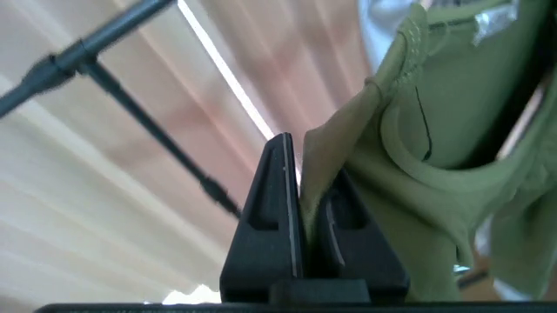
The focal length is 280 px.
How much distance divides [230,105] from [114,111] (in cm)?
28.1

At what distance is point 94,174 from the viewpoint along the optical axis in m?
0.783

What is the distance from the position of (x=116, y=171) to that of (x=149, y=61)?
34.6cm

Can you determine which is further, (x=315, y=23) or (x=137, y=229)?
(x=137, y=229)

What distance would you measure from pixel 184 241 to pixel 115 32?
809 millimetres

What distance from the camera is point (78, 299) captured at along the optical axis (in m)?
1.135

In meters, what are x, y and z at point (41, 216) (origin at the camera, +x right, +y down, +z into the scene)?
(-0.692, 0.180, 0.827)

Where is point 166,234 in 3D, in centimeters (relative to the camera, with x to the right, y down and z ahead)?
(-38.9, 28.3, 101.1)

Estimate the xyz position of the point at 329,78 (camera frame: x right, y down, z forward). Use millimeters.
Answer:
(145, -205, 751)

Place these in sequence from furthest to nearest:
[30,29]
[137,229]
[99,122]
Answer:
1. [137,229]
2. [99,122]
3. [30,29]

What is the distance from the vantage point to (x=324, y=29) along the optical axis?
686 mm

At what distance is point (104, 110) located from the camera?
0.681m

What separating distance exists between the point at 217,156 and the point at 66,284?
2.678 feet

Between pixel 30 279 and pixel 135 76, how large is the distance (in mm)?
905

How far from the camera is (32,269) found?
3.155 ft

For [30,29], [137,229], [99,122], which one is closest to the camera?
[30,29]

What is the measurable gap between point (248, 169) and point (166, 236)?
0.413m

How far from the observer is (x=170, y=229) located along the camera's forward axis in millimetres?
1003

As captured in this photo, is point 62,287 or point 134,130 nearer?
point 134,130

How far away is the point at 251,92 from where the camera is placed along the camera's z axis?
72.6 centimetres

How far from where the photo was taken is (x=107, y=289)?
3.724 ft

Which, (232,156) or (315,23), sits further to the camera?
(232,156)

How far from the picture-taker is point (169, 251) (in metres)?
1.075
